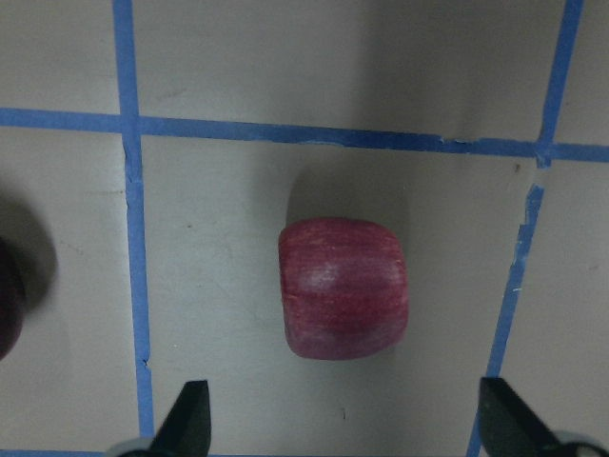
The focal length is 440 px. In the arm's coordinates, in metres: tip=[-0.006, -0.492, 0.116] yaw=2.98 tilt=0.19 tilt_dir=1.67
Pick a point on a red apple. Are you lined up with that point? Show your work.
Red apple: pixel (341, 266)
Going straight down, the gripper lands at: (328, 319)
Offset right in the image: about 0.007 m
Offset up in the image: about 0.023 m
Image right, in the arm's axes = (cos(yaw), sin(yaw)) = (cos(2.98), sin(2.98)) = (-0.987, 0.161)
Image up, in the arm's axes = (-sin(yaw), cos(yaw)) = (-0.161, -0.987)
Move = offset right * image right + offset up * image up = 0.007 * (-0.987, 0.161) + 0.023 * (-0.161, -0.987) = (-0.011, -0.022) m
Goal = tip + move = (-0.006, -0.492) + (-0.011, -0.022) = (-0.017, -0.514) m
Length of the move = sqrt((-0.011)^2 + (-0.022)^2) = 0.025 m
Lined up (within 0.02 m)? 0.025 >= 0.02, so no
